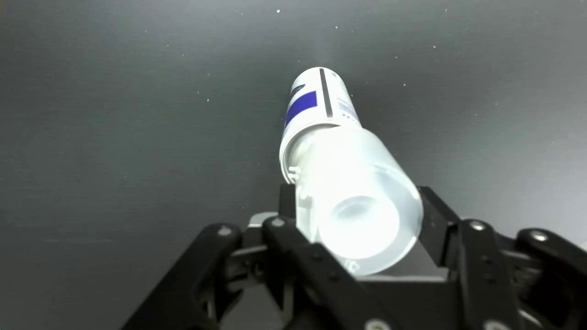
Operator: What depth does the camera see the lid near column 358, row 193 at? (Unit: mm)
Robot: 149 mm
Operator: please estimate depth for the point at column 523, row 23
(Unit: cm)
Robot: 33.1 cm
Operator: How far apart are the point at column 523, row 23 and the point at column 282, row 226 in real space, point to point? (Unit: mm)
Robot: 350 mm
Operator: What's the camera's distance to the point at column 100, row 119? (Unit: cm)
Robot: 39.3 cm
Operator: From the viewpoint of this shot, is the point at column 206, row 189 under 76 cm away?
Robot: Yes
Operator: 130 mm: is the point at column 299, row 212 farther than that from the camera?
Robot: Yes
